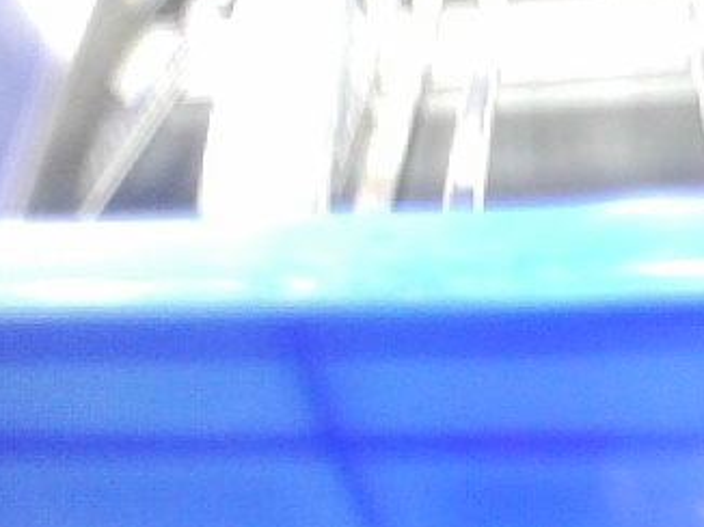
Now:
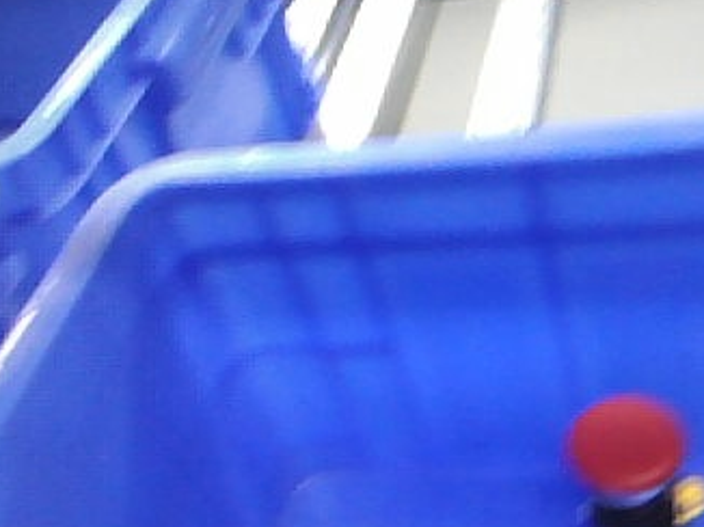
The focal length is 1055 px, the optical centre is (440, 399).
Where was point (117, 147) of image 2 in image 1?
out of view
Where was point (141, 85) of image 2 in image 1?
out of view
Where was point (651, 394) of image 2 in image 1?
out of view
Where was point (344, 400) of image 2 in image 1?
out of view
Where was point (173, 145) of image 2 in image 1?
out of view
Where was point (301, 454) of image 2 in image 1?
out of view
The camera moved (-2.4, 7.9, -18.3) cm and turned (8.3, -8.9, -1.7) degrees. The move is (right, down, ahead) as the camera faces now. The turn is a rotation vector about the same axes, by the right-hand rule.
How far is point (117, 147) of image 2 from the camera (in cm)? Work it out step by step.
Same point in image 1: out of view, so can't triangulate
Estimated depth ~ 43.7 cm
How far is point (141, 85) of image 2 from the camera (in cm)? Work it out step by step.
Same point in image 1: out of view, so can't triangulate
Estimated depth ~ 45.2 cm
